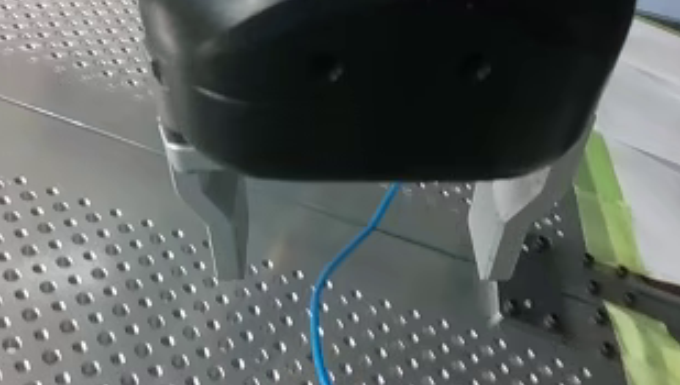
How far off is point (298, 207) from whoever took this picture?
a) 16.6 cm
b) 47.2 cm
c) 28.0 cm
b) 47.2 cm
how far apart point (298, 207) and point (355, 381)
a) 5.1 cm
b) 14.3 cm
c) 10.1 cm
d) 7.2 cm
b) 14.3 cm
So how far away from us is point (650, 370) in this picture?
a) 75.6 cm
b) 45.8 cm
b) 45.8 cm
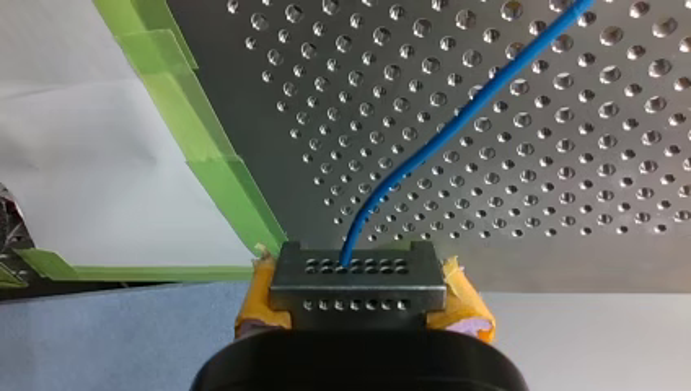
How far off is point (605, 199) from whoever took this picture?
a) 28.7 cm
b) 13.3 cm
c) 6.2 cm
d) 2.9 cm
a) 28.7 cm
how far apart point (245, 82) and point (341, 197)
a) 15.3 cm
b) 6.7 cm
c) 10.1 cm
d) 23.2 cm
c) 10.1 cm
So how far away from us is point (587, 219) in this picture?
a) 6.5 cm
b) 30.0 cm
c) 18.0 cm
d) 10.8 cm
b) 30.0 cm
